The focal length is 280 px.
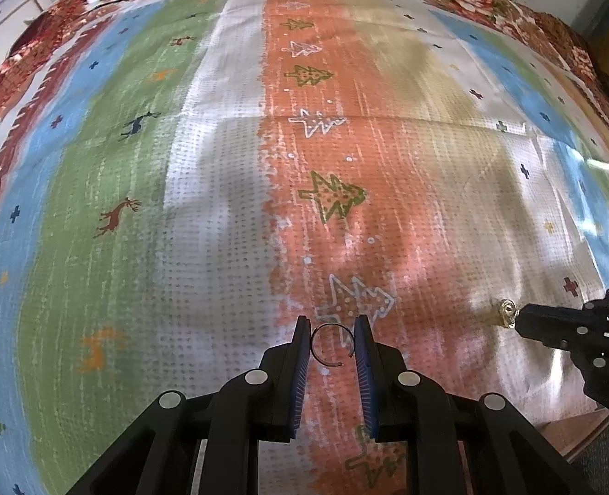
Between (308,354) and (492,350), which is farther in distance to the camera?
(492,350)

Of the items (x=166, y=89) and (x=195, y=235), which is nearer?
(x=195, y=235)

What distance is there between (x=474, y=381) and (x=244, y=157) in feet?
0.66

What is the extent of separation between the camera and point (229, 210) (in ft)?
0.53

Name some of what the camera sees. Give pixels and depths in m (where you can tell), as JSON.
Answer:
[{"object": "gold earring", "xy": [506, 309], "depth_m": 0.148}, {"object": "thin dark wire hoop", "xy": [312, 335]}, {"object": "patterned cloth", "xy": [216, 191], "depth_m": 0.166}]

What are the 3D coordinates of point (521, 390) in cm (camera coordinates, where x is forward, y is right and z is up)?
(12.3, 13.6, -9.1)

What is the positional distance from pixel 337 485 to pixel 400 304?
0.344 feet

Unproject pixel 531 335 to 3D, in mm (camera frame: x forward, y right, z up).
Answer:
(116, 128, -50)

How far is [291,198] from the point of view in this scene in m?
0.17

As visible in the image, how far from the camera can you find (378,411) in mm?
65

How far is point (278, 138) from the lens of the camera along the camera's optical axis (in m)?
0.19

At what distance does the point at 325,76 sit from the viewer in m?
0.23

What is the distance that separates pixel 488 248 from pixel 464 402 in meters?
0.14

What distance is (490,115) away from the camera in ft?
0.75

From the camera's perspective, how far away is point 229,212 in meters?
0.16

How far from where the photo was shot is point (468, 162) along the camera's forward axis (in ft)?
0.64

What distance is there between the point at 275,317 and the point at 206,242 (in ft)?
0.18
